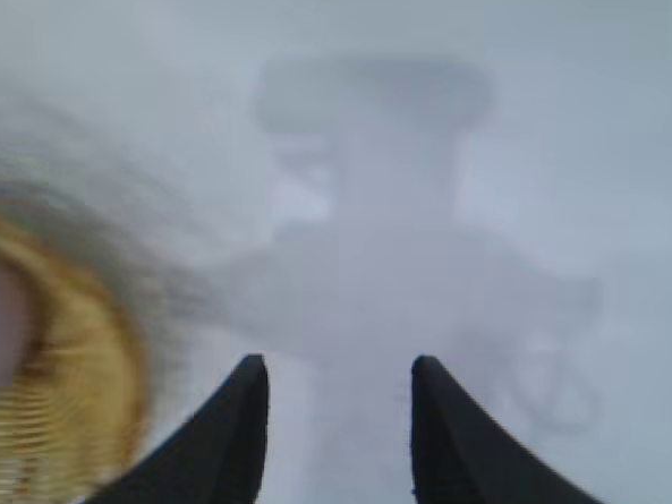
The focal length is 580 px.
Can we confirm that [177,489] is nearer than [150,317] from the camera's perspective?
Yes

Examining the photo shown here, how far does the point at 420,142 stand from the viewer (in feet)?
0.70

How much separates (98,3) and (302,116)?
8.4cm

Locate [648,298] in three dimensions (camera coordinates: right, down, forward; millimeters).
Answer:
(116, 17, 216)

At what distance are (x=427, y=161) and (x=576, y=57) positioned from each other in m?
0.06

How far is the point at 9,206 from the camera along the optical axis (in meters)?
0.23

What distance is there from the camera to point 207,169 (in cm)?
21.9

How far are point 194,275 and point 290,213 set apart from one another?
0.146ft

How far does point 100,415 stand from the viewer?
218 millimetres

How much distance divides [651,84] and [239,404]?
18.9 centimetres

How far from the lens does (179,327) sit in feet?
0.74

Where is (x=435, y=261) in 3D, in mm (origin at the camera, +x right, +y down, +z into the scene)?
(38, 3, 219)

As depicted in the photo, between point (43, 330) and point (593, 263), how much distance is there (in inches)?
8.09

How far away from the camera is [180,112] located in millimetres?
217

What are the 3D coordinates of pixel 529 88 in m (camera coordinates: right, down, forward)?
(0.070, -0.059, 0.209)

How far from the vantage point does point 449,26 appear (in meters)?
0.21

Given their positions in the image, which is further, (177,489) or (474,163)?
(474,163)

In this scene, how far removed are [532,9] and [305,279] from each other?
0.417ft

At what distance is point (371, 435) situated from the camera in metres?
0.23

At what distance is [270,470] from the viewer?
0.765ft

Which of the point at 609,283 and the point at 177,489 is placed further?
the point at 609,283
